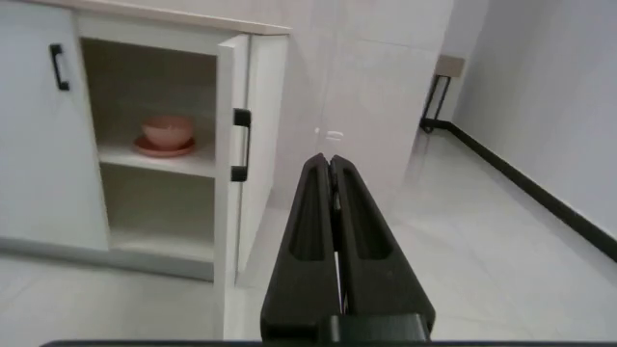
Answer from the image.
[INFO] the pink bowl at column 168, row 129 real width: 12.7 cm
[INFO] line length the pink bowl at column 168, row 129 to the handle at column 56, row 51: 28.4 cm
[INFO] the pink bowl at column 168, row 129 depth estimate: 85.2 cm
[INFO] depth reading for the handle at column 56, row 51: 68.7 cm
